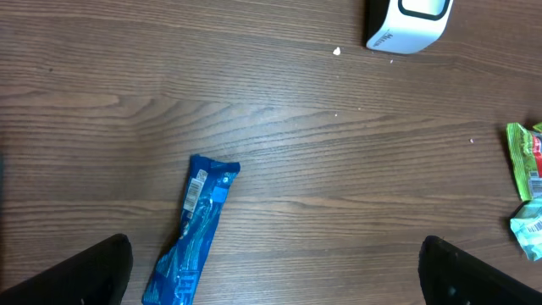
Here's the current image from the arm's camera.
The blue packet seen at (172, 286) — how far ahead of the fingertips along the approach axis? About 140mm.
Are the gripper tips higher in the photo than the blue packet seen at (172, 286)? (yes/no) Yes.
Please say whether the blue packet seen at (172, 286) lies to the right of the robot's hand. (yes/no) no
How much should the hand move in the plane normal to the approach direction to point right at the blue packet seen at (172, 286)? 113mm left, 200mm down.
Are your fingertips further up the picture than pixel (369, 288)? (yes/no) Yes.
